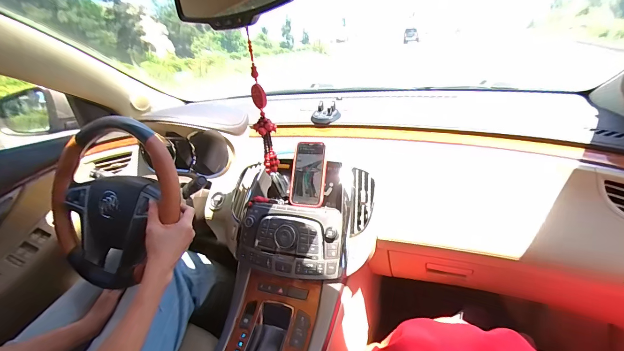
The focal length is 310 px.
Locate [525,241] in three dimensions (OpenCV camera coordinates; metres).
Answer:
(0.397, 0.123, 0.575)

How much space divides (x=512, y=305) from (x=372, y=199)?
2.316 ft

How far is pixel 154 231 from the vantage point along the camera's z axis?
1.985 ft

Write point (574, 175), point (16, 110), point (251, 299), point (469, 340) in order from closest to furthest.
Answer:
point (469, 340) → point (574, 175) → point (251, 299) → point (16, 110)

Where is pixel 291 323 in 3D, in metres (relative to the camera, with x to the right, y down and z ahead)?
(-0.042, 0.304, 0.635)

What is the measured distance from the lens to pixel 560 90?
894 millimetres

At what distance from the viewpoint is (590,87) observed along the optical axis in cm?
82.6

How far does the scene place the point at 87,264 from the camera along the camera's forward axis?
0.709 m

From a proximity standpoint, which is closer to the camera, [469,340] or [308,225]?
[469,340]

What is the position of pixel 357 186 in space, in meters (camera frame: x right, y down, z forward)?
(0.103, 0.024, 0.698)

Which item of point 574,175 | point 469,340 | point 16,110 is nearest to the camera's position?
point 469,340

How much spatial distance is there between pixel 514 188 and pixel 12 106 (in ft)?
5.287

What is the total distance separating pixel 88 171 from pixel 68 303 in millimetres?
326

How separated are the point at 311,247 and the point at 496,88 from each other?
790 mm

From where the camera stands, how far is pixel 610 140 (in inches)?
22.72

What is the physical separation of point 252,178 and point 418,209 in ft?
1.360

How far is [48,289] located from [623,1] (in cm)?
168.7

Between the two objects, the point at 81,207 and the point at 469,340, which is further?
the point at 81,207

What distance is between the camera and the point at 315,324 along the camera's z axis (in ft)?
2.055

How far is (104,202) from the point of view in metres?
0.681

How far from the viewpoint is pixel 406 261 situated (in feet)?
2.366

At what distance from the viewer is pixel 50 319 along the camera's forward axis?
0.729 meters
